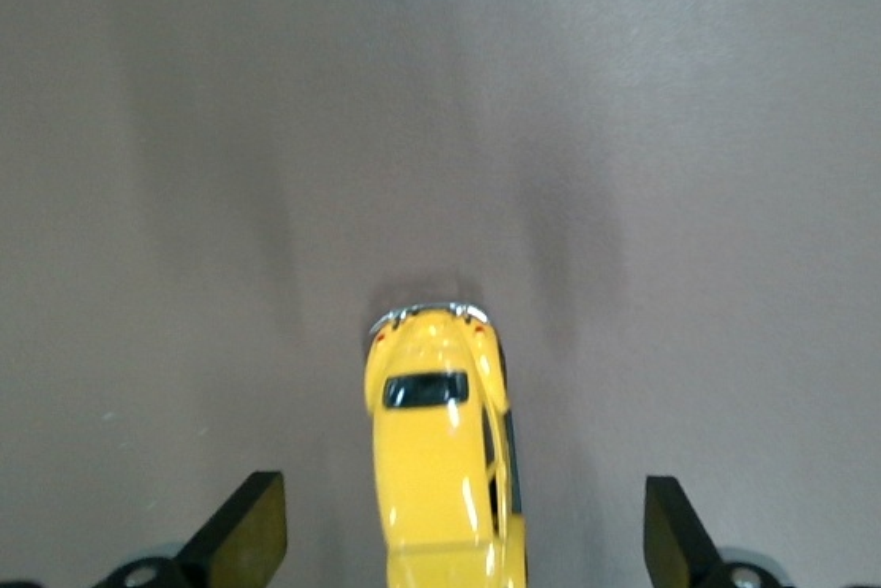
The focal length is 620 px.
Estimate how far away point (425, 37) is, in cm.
20.8
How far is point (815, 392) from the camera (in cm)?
21.0
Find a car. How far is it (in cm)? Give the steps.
Location: (434, 379)
Opposite edges: (375, 472), (515, 456)
Apparent size = sqrt((515 - 375)^2 + (472 - 456)^2) = 141 px
True size: about 4.4 cm
Distance = focal length * true size / apparent size = 620 * 4.4 / 141 = 19.3 cm
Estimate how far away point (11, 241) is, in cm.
22.1
